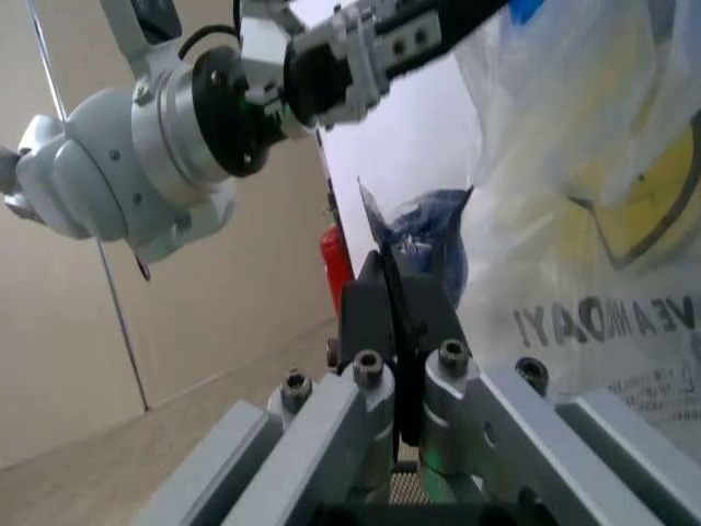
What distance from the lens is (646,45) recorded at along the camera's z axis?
23.0cm

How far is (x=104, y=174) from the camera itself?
26.0cm

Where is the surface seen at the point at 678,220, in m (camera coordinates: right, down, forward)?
(0.213, -0.021, 0.226)

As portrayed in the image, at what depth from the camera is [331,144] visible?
88.8 centimetres

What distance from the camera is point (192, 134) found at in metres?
0.233

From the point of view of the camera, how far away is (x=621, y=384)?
0.774 ft

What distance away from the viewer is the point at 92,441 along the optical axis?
6.308 feet

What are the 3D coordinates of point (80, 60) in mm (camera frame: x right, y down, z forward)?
(-1462, -832, 1925)

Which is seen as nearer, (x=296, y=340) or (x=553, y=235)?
(x=553, y=235)

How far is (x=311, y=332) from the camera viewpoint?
225.2 centimetres

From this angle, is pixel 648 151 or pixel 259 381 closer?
pixel 648 151

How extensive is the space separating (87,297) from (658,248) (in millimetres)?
2433

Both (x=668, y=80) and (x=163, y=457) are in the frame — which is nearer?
(x=668, y=80)

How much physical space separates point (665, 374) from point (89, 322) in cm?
243.9

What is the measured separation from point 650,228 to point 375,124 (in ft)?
1.651

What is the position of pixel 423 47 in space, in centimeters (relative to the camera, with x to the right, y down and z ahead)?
(4.1, -8.7, 19.0)

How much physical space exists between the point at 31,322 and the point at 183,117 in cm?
237.1

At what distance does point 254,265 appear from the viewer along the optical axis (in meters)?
2.224

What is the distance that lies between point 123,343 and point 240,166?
7.245 feet

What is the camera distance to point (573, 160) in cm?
24.9

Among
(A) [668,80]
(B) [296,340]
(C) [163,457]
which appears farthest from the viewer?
(B) [296,340]

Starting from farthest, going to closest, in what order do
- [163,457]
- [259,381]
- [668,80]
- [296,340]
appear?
[296,340] → [259,381] → [163,457] → [668,80]

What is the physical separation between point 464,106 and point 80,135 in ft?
1.361
